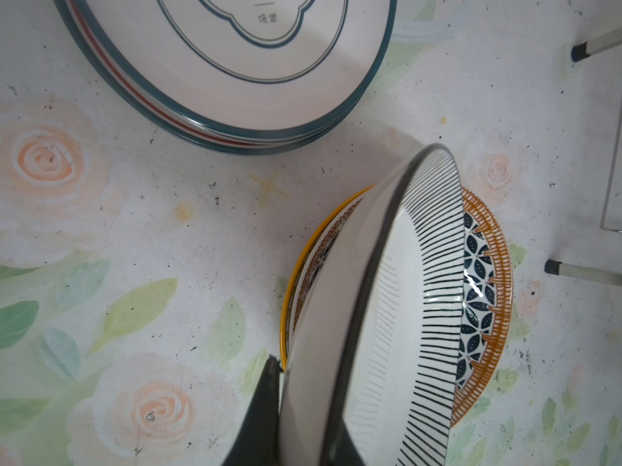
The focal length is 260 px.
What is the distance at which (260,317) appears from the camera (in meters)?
0.208

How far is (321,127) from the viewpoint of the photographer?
6.18 inches

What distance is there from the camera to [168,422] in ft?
0.631

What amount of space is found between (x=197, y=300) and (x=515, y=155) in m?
0.342

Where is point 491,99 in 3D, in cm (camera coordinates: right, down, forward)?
(18.0, -12.5, 27.2)

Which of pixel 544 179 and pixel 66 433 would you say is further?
pixel 544 179

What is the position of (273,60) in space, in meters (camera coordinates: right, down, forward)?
(-0.023, -0.098, 0.155)

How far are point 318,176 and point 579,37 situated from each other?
13.84 inches

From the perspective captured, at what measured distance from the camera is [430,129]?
0.248 meters

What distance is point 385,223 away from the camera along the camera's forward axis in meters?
0.074

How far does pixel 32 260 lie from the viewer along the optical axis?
15.0 cm

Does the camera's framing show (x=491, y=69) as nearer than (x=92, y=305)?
No

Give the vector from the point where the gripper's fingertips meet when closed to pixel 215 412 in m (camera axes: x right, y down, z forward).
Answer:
(-0.068, 0.084, 0.109)

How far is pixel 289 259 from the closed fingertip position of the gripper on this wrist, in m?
0.120

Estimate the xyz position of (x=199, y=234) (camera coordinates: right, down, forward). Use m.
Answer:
(-0.081, 0.001, 0.184)

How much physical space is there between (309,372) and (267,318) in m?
0.154

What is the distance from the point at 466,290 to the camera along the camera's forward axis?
254mm

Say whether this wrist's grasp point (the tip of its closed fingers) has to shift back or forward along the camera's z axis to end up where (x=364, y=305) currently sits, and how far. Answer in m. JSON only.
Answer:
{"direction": "back", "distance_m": 0.031}

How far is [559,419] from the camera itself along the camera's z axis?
1.249 ft

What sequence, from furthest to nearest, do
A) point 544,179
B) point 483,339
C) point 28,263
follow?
point 544,179 > point 483,339 > point 28,263

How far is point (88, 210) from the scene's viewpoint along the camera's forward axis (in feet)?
0.517

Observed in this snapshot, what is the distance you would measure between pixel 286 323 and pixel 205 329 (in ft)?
0.215

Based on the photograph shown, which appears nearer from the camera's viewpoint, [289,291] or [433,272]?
[289,291]

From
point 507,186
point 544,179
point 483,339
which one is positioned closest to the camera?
point 483,339

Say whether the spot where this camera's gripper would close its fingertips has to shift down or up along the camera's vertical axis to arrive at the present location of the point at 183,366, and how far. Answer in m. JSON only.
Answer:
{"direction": "down", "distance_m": 0.044}

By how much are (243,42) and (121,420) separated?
248 mm

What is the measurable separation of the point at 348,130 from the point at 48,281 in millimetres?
232
